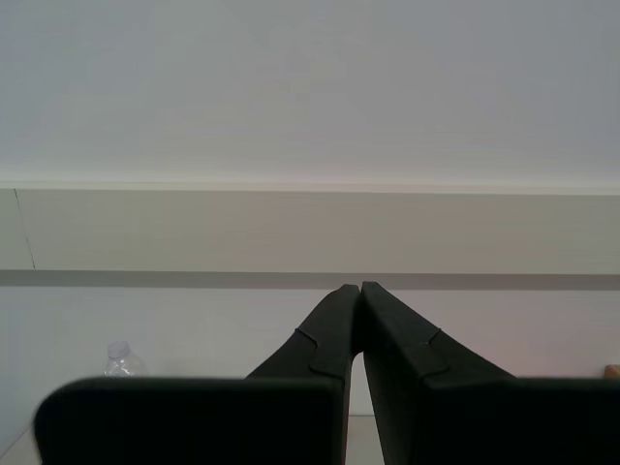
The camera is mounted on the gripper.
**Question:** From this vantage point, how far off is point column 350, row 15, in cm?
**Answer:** 37.8 centimeters

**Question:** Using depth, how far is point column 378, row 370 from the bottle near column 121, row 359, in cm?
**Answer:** 54.2 centimeters

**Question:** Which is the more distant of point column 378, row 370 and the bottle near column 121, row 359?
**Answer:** the bottle near column 121, row 359

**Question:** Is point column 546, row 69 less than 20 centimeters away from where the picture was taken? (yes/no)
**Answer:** no

